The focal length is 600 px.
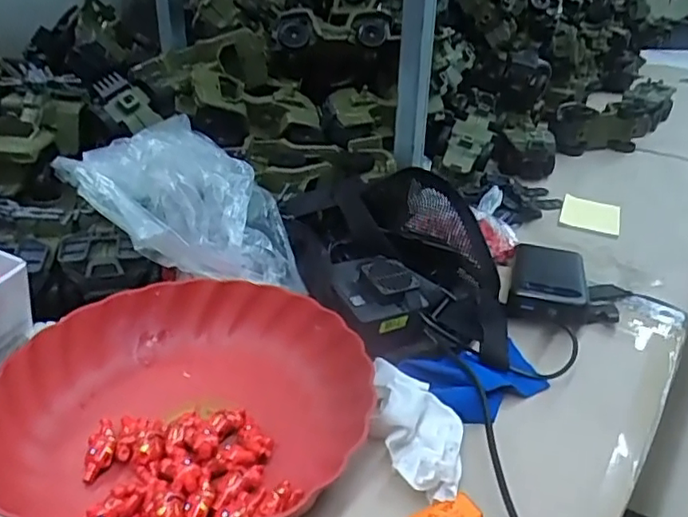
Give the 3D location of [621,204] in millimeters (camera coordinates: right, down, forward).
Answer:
(416, -80, 879)

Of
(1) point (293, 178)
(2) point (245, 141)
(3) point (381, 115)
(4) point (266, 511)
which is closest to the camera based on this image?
(4) point (266, 511)

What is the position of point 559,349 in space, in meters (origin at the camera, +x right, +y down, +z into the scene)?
(0.194, 0.082, 0.534)

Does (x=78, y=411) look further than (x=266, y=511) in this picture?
Yes

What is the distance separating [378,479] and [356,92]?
2.101ft

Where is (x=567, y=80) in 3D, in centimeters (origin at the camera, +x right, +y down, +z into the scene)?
(48.2, -38.4, 126.4)

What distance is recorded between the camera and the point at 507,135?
3.162ft

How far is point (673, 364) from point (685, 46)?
6.481 ft

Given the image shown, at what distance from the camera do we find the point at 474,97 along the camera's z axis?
3.806ft

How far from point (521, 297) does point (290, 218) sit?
0.231 metres

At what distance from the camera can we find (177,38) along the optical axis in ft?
3.297

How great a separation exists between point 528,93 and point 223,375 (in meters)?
0.760

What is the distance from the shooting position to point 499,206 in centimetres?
76.9

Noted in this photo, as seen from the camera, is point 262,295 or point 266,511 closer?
point 266,511

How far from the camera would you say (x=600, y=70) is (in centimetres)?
147.4

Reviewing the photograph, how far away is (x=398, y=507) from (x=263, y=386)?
0.156 m

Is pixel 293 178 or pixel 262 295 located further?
pixel 293 178

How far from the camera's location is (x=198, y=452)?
0.389m

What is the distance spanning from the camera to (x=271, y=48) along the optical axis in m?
0.903

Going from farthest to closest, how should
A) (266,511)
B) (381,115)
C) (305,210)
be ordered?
(381,115) > (305,210) > (266,511)

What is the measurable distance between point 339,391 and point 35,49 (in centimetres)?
78.1

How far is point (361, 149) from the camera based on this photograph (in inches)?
30.89

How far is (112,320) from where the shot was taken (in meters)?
0.493
